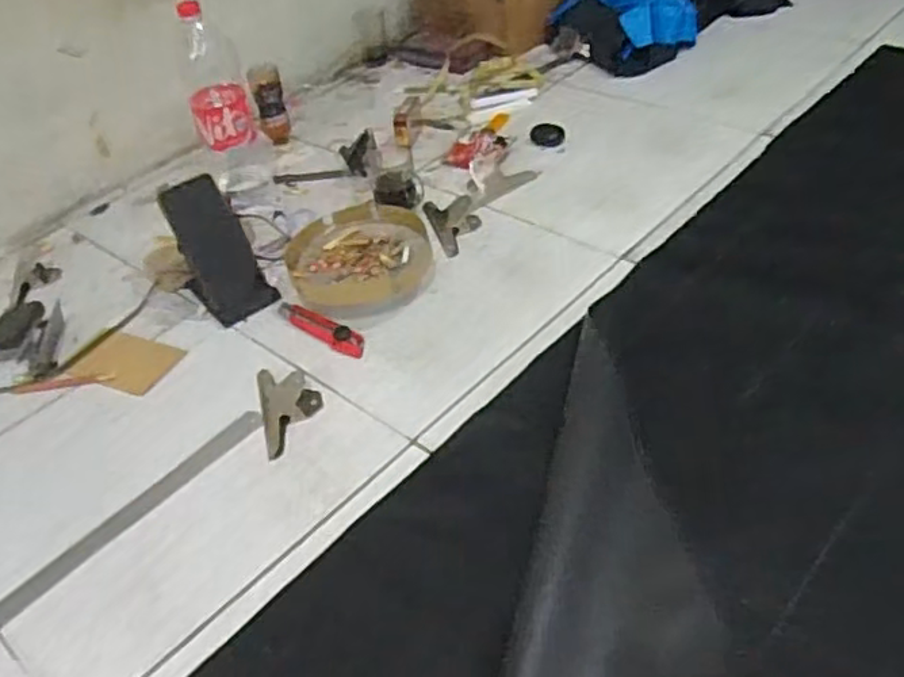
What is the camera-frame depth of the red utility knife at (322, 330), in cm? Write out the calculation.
Edge pixels: (279, 311), (364, 349)
Physical size across the view ~ 11.6 cm
Apparent size = sqrt((364 - 279)**2 + (349 - 311)**2) = 93 px
Focal length ~ 810 px
Distance = focal length * physical size / apparent size = 810 * 11.6 / 93 = 101.0 cm
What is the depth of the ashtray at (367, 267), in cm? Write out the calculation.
Edge pixels: (283, 258), (433, 258)
Physical size across the view ~ 19.8 cm
Apparent size = 433 - 283 = 150 px
Distance = focal length * physical size / apparent size = 810 * 19.8 / 150 = 106.9 cm
